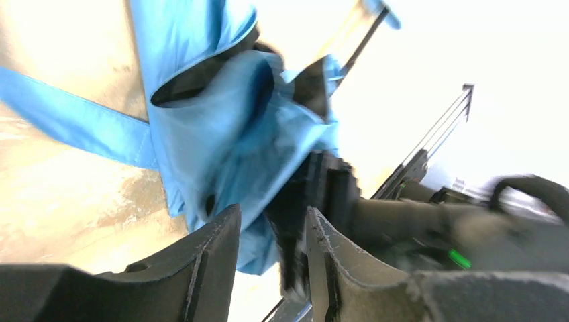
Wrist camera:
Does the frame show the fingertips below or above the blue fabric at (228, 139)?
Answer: below
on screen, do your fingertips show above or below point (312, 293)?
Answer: above
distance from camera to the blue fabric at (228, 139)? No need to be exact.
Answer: 19 cm
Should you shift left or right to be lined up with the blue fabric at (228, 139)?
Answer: left
